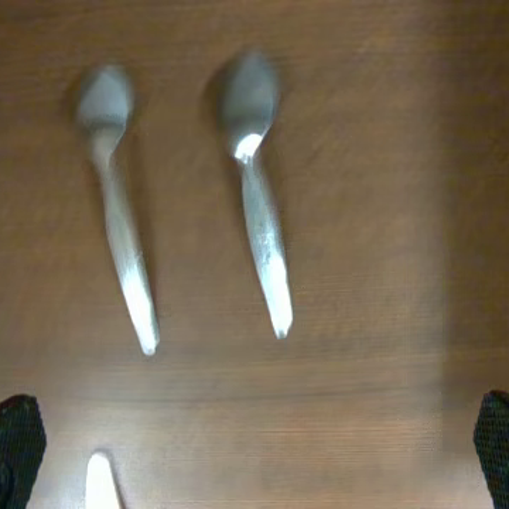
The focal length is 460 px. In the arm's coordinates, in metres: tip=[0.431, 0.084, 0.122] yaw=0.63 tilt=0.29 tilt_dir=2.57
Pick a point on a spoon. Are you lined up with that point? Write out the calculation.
Spoon: pixel (106, 96)
Spot straight below the gripper: (290, 276)
Error right in the picture ~ -0.088 m
Error up in the picture ~ 0.084 m
Picture right, in the arm's axes = (cos(yaw), sin(yaw)) = (cos(0.63), sin(0.63)) = (0.808, 0.589)
Picture up, in the arm's axes = (-sin(yaw), cos(yaw)) = (-0.589, 0.808)
Move = error right * picture right + error up * picture up = -0.088 * (0.808, 0.589) + 0.084 * (-0.589, 0.808) = (-0.121, 0.016) m
New position = tip + move = (0.431, 0.084) + (-0.121, 0.016) = (0.310, 0.100) m
Distance to move = sqrt((-0.121)**2 + 0.016**2) = 0.122 m
Lined up (within 0.02 m)? 0.122 >= 0.02, so no
